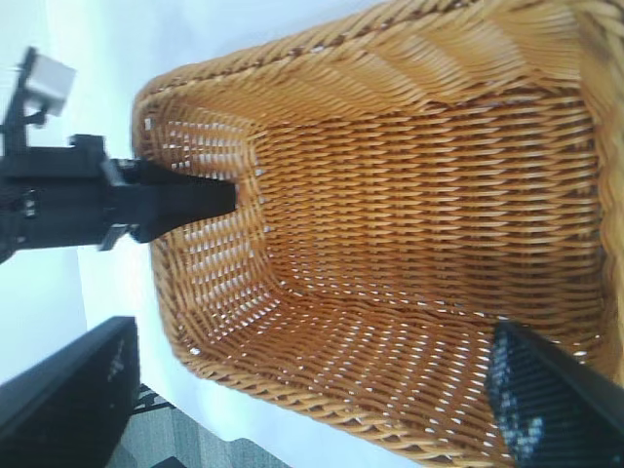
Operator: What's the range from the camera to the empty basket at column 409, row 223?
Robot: Approximately 29.3 cm.
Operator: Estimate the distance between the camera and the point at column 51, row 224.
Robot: Approximately 27.0 cm.
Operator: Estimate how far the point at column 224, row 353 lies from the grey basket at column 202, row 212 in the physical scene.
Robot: Grey basket not found.
